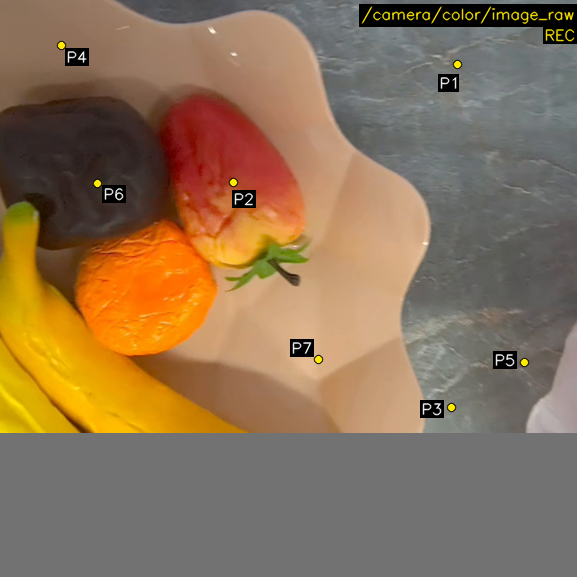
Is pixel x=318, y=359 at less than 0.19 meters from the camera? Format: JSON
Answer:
{"answer": false}
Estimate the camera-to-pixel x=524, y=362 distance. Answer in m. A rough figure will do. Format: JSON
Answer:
{"answer_m": 0.30}
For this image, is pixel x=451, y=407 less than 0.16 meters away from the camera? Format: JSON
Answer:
{"answer": false}
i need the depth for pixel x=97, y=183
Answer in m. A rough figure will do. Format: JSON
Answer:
{"answer_m": 0.18}
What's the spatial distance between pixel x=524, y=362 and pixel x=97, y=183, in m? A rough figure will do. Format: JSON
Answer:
{"answer_m": 0.28}
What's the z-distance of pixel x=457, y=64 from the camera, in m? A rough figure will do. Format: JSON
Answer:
{"answer_m": 0.30}
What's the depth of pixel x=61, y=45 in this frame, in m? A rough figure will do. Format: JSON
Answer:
{"answer_m": 0.20}
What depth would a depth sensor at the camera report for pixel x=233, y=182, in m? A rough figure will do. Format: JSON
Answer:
{"answer_m": 0.20}
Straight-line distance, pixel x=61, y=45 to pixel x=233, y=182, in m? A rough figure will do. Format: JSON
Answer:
{"answer_m": 0.08}
